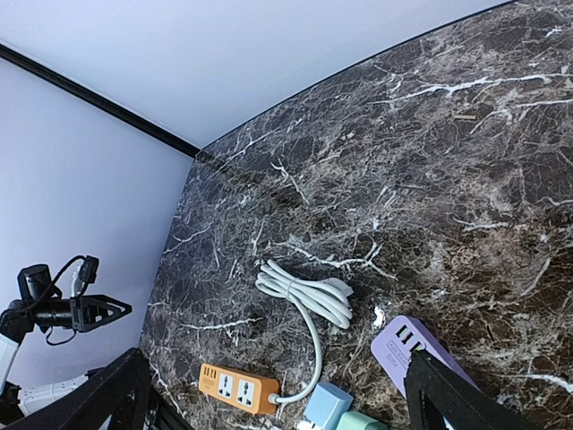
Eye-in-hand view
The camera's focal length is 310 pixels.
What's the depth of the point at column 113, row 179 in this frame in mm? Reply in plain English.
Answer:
Seen from the camera, the point at column 113, row 179 lies at a depth of 858 mm.
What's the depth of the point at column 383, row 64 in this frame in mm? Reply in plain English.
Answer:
Seen from the camera, the point at column 383, row 64 lies at a depth of 456 mm.
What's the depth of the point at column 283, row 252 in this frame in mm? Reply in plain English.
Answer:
Seen from the camera, the point at column 283, row 252 lies at a depth of 469 mm.
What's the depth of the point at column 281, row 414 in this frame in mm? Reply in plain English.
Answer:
Seen from the camera, the point at column 281, row 414 lies at a depth of 342 mm.
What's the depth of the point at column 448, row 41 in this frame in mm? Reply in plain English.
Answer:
Seen from the camera, the point at column 448, row 41 lies at a depth of 362 mm.
